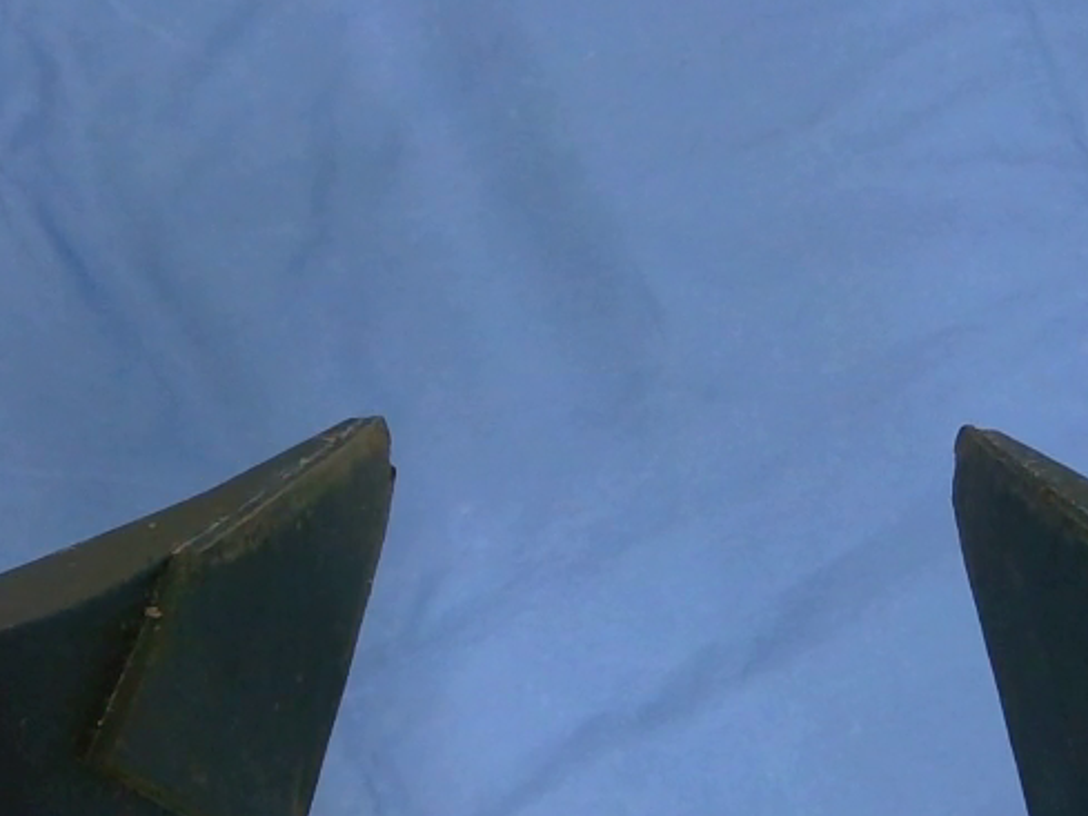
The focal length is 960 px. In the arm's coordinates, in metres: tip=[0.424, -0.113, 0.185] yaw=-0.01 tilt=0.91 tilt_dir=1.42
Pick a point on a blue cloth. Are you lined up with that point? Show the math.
Blue cloth: pixel (668, 136)
Where the gripper would land, going straight down: (585, 393)
Gap right in the picture ≈ 0.026 m
Gap up in the picture ≈ 0.082 m
Picture right, in the arm's axes = (cos(yaw), sin(yaw)) = (cos(-0.01), sin(-0.01)) = (1.000, -0.010)
Picture up, in the arm's axes = (-sin(yaw), cos(yaw)) = (0.010, 1.000)
Move = gap right × picture right + gap up × picture up = 0.026 × (1.000, -0.010) + 0.082 × (0.010, 1.000) = (0.027, 0.082) m
Target = tip + move = (0.424, -0.113) + (0.027, 0.082) = (0.451, -0.031) m
Distance to move = √(0.027² + 0.082²) = 0.086 m
Lined up (within 0.02 m)? 0.086 ≥ 0.02, so no
